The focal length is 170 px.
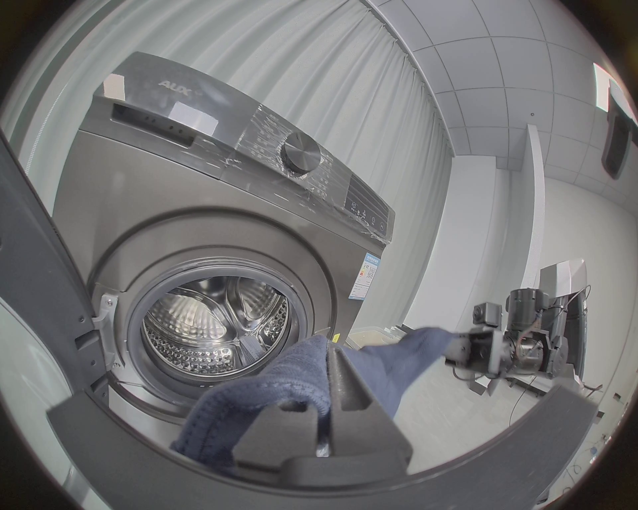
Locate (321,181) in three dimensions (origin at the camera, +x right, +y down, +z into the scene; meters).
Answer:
(0.004, -0.112, 0.253)

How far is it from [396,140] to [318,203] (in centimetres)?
140.8

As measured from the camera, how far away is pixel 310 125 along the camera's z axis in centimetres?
77.4

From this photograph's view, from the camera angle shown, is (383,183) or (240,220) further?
(383,183)

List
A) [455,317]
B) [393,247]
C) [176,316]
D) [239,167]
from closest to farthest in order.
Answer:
[239,167]
[176,316]
[393,247]
[455,317]

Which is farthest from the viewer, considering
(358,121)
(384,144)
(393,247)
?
(393,247)

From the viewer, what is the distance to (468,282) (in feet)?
5.779

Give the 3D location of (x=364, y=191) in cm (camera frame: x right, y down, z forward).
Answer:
(8.8, -12.5, 32.1)

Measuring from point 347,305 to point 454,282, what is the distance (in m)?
2.285

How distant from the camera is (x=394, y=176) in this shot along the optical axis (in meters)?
1.259

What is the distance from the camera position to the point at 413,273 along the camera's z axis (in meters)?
1.958

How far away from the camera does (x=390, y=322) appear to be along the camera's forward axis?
198.4 centimetres

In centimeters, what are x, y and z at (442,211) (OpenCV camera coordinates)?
(180.9, -62.7, 215.5)

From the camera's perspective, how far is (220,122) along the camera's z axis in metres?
0.151

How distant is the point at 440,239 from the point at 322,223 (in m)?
2.517

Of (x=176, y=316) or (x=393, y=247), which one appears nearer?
(x=176, y=316)

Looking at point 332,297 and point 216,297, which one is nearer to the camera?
point 332,297

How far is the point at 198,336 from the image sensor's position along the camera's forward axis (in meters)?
0.445

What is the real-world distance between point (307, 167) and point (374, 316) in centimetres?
176.3

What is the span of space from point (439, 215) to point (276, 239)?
2610 mm

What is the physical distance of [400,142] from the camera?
1210 mm

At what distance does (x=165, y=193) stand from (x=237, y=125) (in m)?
0.115

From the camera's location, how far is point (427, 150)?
4.989 feet
